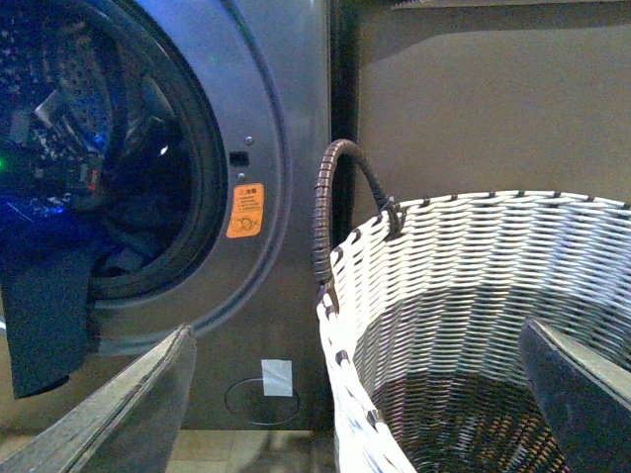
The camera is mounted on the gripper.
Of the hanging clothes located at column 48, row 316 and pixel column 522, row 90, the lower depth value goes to pixel column 522, row 90.
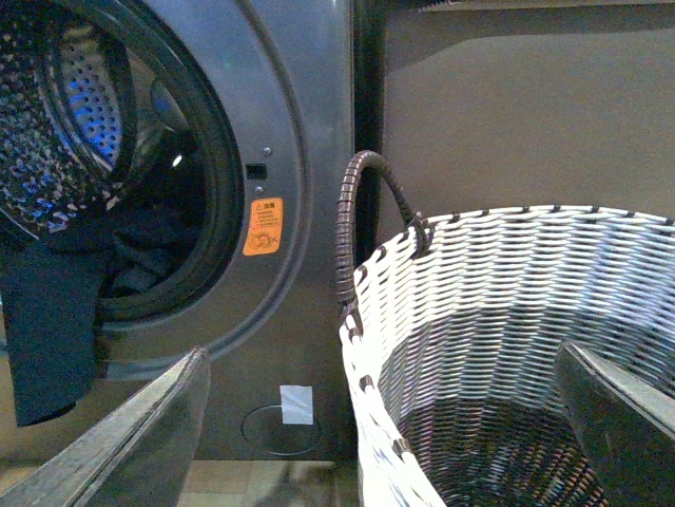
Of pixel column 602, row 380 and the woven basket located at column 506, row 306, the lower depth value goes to pixel column 602, row 380.
